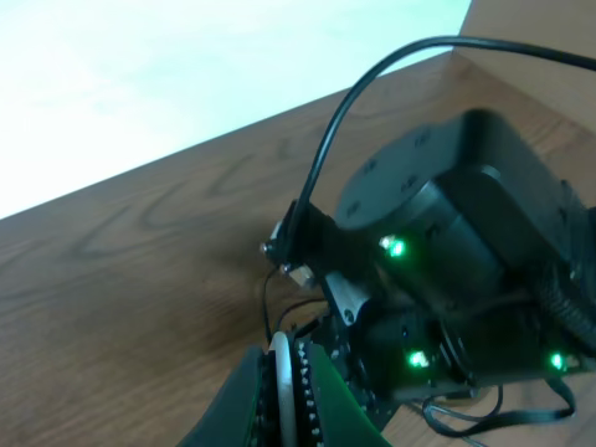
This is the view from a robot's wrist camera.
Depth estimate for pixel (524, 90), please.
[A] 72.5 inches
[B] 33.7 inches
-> B
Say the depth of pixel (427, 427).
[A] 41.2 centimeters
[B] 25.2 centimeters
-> A
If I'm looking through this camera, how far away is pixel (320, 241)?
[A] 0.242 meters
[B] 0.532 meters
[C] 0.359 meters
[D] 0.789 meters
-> A
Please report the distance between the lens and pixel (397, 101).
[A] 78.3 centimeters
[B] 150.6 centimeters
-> A
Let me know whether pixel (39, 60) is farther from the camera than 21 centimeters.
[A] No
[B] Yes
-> B
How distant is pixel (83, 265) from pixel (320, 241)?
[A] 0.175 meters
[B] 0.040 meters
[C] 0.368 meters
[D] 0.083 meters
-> C
